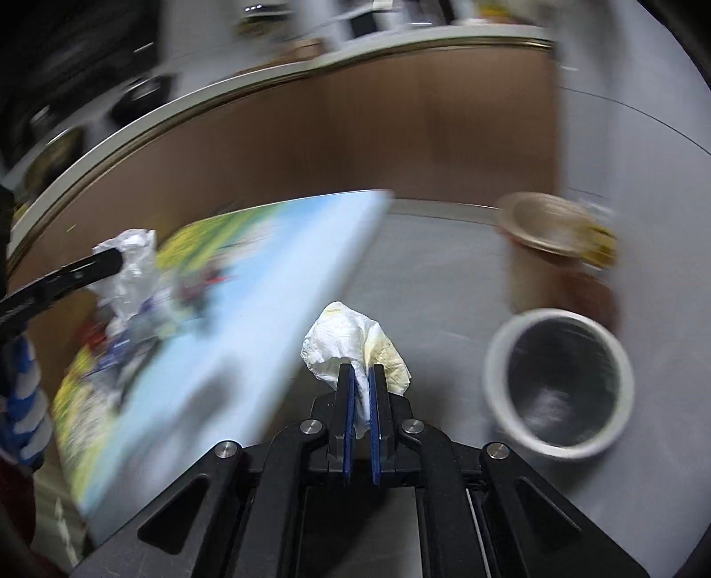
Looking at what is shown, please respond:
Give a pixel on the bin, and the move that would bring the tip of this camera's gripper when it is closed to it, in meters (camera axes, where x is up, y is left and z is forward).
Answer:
(560, 382), offset (-0.122, -0.399, 0.301)

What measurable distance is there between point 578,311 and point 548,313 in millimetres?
114

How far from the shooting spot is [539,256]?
0.51m

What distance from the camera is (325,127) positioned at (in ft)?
3.24

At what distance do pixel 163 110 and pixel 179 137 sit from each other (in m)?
0.10

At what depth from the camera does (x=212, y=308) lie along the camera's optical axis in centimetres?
28.6

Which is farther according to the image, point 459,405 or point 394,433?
point 459,405

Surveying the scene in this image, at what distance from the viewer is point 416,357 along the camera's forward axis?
69.9cm

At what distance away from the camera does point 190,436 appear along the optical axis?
0.17 meters

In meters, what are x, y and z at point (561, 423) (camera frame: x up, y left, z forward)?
(-0.234, -0.391, 0.391)

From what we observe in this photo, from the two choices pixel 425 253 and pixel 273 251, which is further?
pixel 425 253

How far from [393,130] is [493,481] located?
1.12 meters

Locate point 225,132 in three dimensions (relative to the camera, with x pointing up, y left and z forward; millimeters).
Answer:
(527, 419, 648)

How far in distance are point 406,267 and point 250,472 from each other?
93.2cm

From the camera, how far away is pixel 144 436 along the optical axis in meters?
0.18

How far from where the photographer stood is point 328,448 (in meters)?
0.07

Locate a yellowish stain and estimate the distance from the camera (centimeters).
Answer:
(384, 355), 12.9 centimeters

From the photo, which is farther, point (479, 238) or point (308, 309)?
point (479, 238)

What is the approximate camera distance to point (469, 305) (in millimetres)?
766
